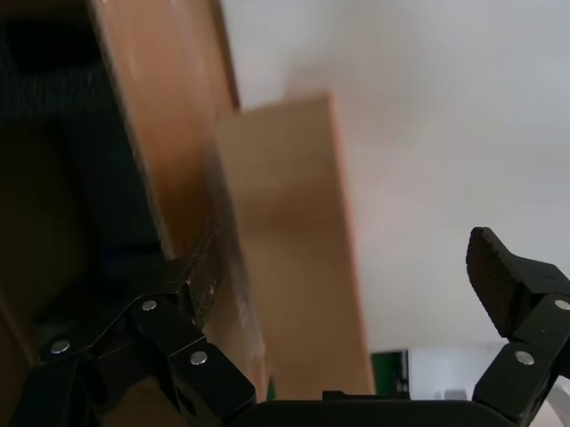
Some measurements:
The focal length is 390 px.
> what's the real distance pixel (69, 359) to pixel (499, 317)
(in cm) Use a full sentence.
The distance separating pixel (69, 359) and pixel (499, 317) is roughly 12.5 centimeters.
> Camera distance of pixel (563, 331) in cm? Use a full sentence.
Along the camera's viewing axis, pixel (563, 331) is 8.7 centimeters out.
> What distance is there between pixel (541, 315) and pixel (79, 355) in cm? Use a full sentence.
Between pixel (541, 315) and pixel (79, 355), the distance is 11.4 centimeters.
